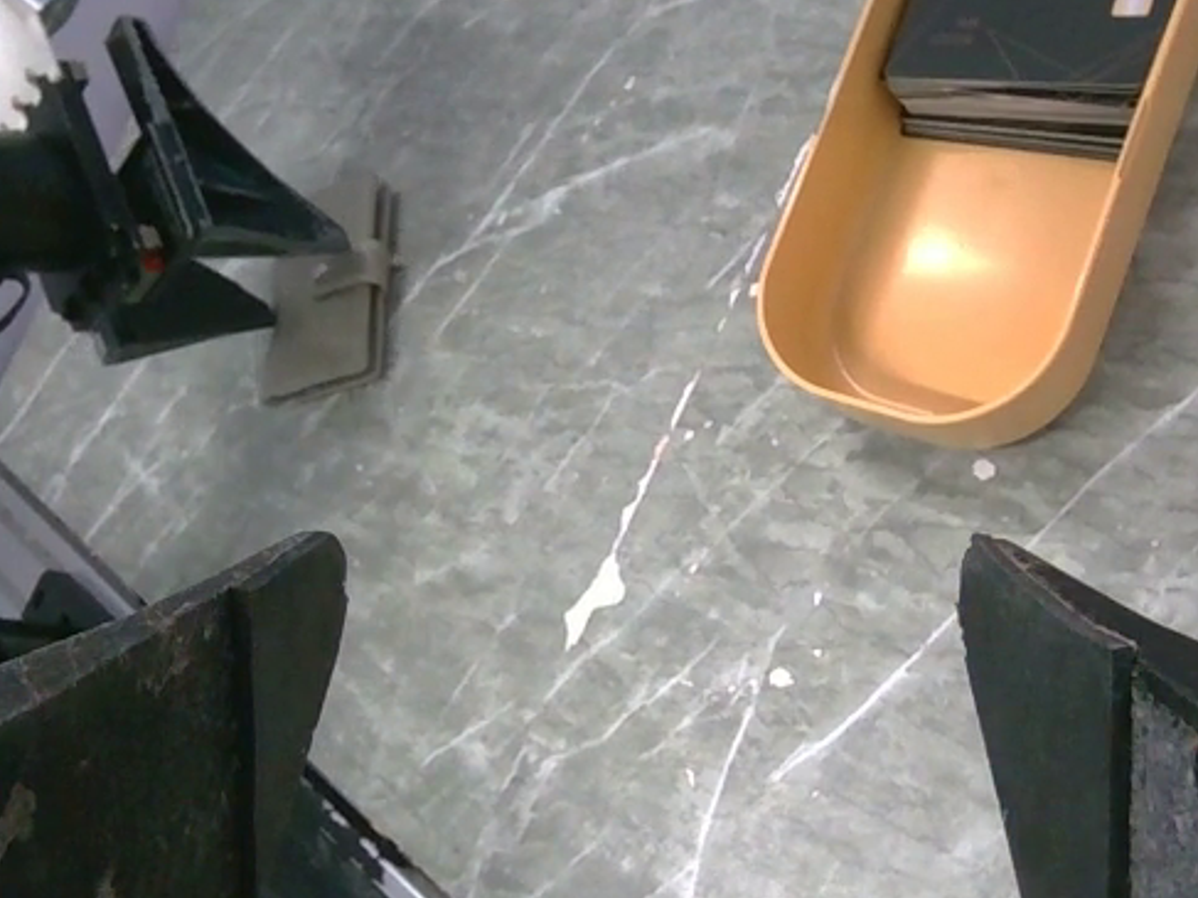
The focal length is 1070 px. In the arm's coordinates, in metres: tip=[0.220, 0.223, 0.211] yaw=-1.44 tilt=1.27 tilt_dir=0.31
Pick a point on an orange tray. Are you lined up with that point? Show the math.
Orange tray: pixel (950, 252)
Spot straight below the gripper: (1023, 694)
Offset right in the image ≈ -0.007 m
Offset up in the image ≈ 0.146 m
Image right, in the arm's axes = (cos(yaw), sin(yaw)) = (cos(-1.44), sin(-1.44)) = (0.130, -0.991)
Image up, in the arm's axes = (-sin(yaw), cos(yaw)) = (0.991, 0.130)
Move = offset right × image right + offset up × image up = -0.007 × (0.130, -0.991) + 0.146 × (0.991, 0.130) = (0.144, 0.026) m
Target = tip + move = (0.220, 0.223) + (0.144, 0.026) = (0.364, 0.249) m
Length of the move = √(0.144² + 0.026²) = 0.146 m
Lined up (within 0.02 m)? 0.146 ≥ 0.02, so no
